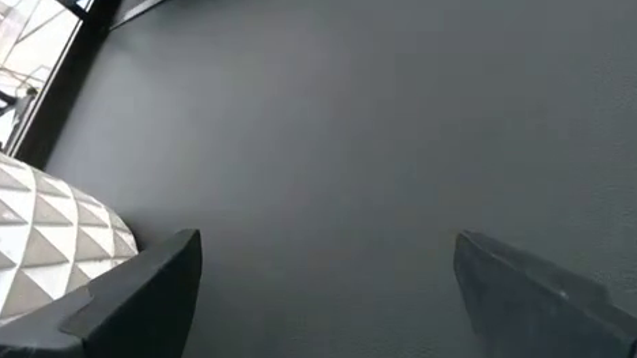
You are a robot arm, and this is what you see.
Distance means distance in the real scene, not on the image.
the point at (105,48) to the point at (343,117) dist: 11.0 inches.
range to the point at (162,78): 10.5 inches.
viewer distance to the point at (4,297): 5.2 inches.
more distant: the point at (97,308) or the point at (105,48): The point at (105,48).
